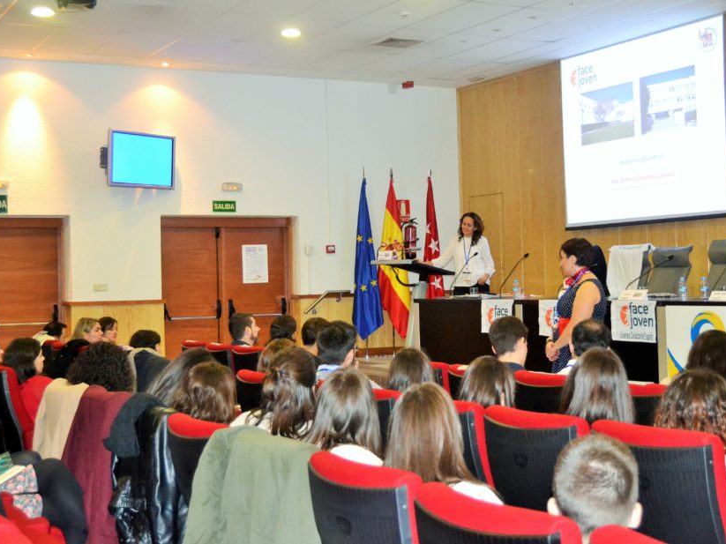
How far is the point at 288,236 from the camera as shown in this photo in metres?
11.4

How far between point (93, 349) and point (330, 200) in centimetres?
742

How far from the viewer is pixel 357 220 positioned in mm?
11476

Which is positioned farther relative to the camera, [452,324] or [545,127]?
[545,127]

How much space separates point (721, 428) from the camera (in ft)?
8.76

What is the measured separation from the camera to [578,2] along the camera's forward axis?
27.3 feet

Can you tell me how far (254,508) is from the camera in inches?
95.4

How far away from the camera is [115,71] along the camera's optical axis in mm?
10270

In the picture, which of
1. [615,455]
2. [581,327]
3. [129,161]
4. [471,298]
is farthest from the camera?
[129,161]

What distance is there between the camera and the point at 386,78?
37.7ft

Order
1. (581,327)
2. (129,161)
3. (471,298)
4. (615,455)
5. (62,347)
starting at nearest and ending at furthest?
1. (615,455)
2. (581,327)
3. (62,347)
4. (471,298)
5. (129,161)

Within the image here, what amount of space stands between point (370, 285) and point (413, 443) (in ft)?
29.4

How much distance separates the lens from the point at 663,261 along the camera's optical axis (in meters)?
7.07

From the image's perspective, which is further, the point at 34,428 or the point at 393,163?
the point at 393,163

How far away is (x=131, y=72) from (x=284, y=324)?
5494mm

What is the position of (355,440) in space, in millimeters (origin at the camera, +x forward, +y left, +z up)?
(2613, 21, -505)

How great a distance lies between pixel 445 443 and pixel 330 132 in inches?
375

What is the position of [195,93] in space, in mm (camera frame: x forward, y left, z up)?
(10705, 2061, 2191)

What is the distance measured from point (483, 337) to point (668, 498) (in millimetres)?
5740

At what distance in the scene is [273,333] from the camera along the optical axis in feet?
20.2

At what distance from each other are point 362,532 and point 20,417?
331 cm

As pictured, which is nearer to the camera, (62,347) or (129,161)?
(62,347)

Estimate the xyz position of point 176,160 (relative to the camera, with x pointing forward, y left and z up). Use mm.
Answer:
(10579, 2262, 1361)
